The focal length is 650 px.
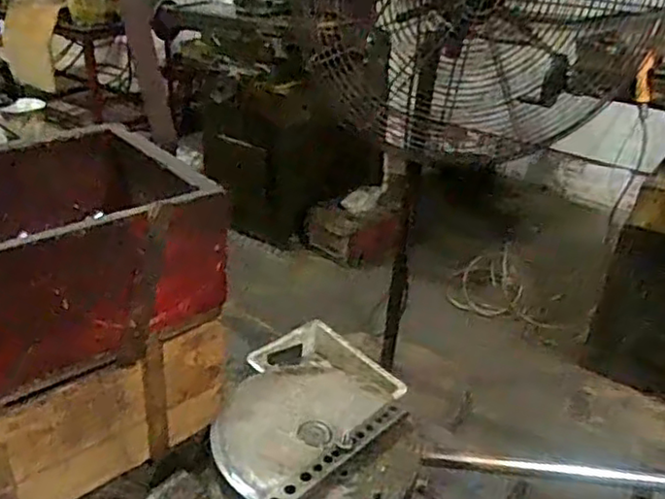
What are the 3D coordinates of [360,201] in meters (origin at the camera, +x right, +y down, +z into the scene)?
(0.111, -0.195, 2.675)

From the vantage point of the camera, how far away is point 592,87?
7.027 ft

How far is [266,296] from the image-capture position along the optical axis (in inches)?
101.76

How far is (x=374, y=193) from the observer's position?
9.510ft

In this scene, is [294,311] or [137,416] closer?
[137,416]

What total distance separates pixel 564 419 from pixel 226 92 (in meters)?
1.68

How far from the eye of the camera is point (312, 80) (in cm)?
254.8

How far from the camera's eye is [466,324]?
2382 mm

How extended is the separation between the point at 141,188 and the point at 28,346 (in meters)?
0.28

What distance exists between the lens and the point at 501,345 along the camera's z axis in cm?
231.7

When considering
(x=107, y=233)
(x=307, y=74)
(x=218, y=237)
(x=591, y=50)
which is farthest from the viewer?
(x=307, y=74)

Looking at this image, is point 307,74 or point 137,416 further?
point 307,74

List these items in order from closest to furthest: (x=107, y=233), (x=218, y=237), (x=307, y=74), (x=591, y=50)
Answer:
(x=107, y=233)
(x=218, y=237)
(x=591, y=50)
(x=307, y=74)

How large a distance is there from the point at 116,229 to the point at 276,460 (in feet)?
0.83

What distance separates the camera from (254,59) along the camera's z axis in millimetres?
2438

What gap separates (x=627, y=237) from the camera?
1904 mm

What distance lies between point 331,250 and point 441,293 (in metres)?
0.49

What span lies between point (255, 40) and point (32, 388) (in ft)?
6.79

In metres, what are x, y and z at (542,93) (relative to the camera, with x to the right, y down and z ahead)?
(0.687, -0.515, 2.239)

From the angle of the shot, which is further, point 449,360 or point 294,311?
point 294,311

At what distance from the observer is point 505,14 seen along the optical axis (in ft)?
4.44

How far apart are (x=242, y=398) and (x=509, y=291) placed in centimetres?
198.4

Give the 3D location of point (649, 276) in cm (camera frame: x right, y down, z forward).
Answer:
(86.5, 7.3, 188.9)
